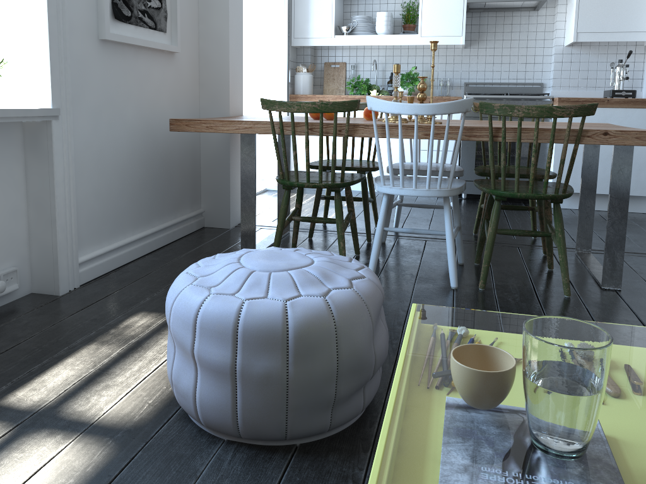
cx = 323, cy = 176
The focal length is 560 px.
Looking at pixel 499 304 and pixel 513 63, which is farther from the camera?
pixel 513 63

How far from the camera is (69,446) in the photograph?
1299 millimetres

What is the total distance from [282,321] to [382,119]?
81.4 inches

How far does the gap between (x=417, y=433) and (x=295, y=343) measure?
30.4 ft

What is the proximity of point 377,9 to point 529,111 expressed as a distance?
3.39 meters

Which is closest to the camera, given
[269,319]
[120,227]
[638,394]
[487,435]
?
[269,319]

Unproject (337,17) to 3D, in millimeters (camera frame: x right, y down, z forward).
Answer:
(132, -1480, 5182)

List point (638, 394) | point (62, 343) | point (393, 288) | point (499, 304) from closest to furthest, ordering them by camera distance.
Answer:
point (62, 343) < point (499, 304) < point (393, 288) < point (638, 394)

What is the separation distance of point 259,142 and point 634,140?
11793mm

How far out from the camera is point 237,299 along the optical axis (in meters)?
1.30

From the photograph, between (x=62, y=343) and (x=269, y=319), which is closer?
(x=269, y=319)

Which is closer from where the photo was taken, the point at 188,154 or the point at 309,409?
the point at 309,409

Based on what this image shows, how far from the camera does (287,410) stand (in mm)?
1265

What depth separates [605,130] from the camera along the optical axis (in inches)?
89.5

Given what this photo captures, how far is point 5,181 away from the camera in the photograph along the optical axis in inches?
84.9

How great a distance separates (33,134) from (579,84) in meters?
4.36

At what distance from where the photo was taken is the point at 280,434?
4.21 feet

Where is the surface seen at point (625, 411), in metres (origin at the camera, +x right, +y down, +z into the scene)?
(4.33, 3.37, 7.95)

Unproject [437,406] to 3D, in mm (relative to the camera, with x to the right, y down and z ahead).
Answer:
(1902, 3831, 9229)

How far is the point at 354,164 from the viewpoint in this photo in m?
3.33

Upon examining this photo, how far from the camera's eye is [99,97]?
8.25ft

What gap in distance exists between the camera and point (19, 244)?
224 cm

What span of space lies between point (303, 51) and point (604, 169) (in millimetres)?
2869
